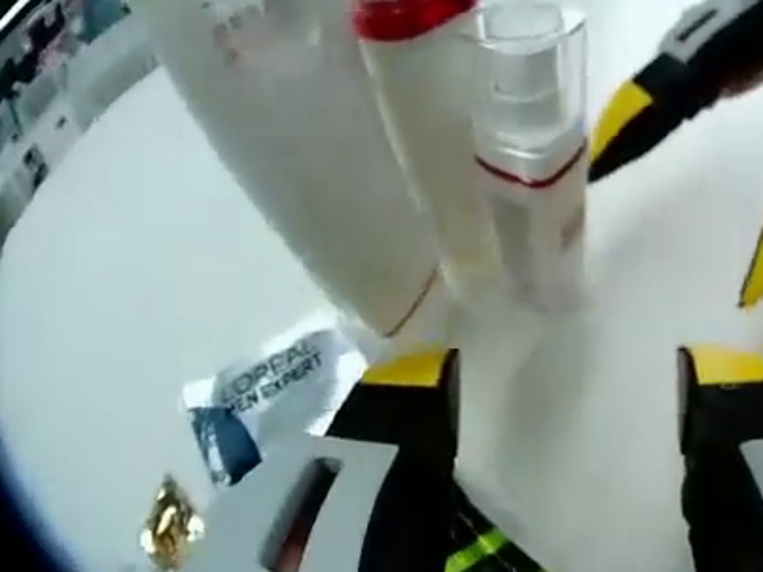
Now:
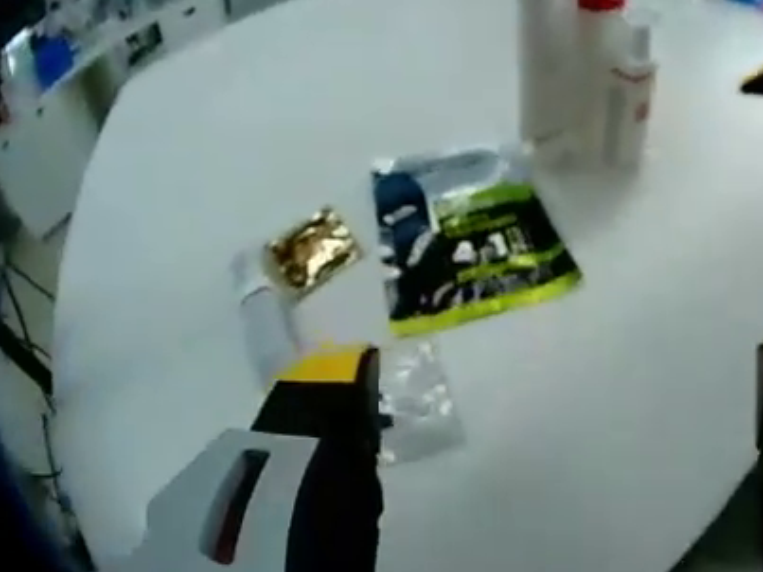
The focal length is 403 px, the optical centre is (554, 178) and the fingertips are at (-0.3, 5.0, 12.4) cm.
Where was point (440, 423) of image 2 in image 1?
out of view
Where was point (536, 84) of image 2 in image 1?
[317, 241]
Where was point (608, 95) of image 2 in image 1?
[490, 203]
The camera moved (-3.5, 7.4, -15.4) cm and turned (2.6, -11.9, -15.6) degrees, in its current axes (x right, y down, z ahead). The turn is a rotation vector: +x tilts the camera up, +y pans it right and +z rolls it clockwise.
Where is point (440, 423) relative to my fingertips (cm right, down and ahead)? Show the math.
Match in image 1: out of view, so can't triangulate
Depth ≈ 16.5 cm
Right of the camera ≈ -5.6 cm
Down from the camera ≈ 12.0 cm
Offset = (right, down, depth) − fingertips = (-5.6, 12.0, 16.5) − (-0.3, 5.0, 12.4) = (-5.3, 7.0, 4.1) cm
Between the fingers? no
